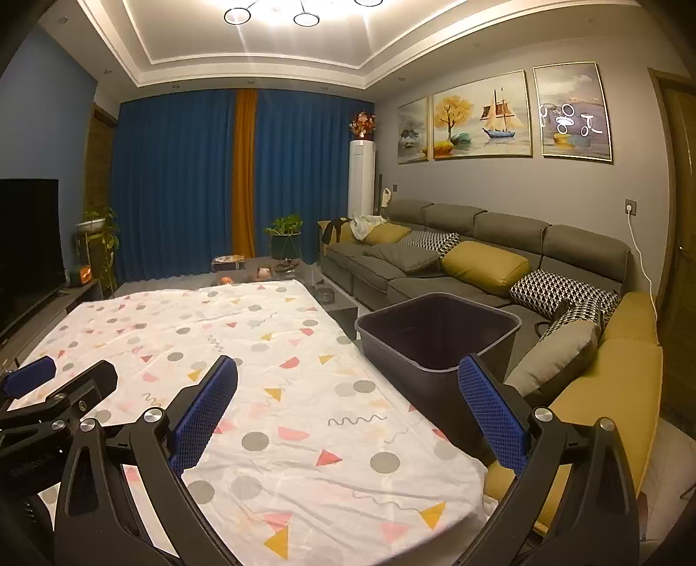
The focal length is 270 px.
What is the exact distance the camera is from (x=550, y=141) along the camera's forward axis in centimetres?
131.9

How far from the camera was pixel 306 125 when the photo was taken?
3097mm

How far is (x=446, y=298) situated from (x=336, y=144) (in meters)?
3.430

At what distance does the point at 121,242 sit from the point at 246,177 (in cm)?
183.9

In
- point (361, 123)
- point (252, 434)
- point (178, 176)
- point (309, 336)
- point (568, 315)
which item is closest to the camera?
point (252, 434)

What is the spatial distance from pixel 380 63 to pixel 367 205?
6.223 feet

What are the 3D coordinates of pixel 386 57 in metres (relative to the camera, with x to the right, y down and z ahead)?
(0.450, -2.569, 2.212)

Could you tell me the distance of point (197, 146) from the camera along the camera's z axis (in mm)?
2600

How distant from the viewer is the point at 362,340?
446mm

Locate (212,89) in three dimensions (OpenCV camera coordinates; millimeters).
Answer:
(-1706, -2485, 2430)

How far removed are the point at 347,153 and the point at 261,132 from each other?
4.023ft

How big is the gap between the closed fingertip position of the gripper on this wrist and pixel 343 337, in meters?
0.386

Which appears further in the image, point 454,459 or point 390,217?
point 390,217

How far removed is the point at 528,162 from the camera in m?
1.550

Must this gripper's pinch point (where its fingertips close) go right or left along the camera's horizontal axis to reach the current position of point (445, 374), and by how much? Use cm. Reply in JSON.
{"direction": "right", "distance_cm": 11.8}

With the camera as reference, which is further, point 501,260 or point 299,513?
point 501,260

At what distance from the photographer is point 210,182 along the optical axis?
2812mm

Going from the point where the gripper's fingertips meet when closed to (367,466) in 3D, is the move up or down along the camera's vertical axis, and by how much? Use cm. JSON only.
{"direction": "down", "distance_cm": 15.3}

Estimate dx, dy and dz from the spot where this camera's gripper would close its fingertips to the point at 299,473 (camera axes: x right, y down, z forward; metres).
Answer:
(-0.049, 0.154, 0.093)

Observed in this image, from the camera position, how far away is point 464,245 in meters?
1.868

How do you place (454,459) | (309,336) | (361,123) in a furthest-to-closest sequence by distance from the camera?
(361,123)
(309,336)
(454,459)

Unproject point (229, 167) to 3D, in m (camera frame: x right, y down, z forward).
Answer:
(-1.434, -1.440, 2.866)

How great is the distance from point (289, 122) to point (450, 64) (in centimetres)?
210.6

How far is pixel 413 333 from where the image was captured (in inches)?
21.59

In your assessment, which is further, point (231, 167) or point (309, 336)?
point (231, 167)

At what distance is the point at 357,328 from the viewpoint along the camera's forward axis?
45.4cm

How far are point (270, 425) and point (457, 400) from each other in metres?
0.247
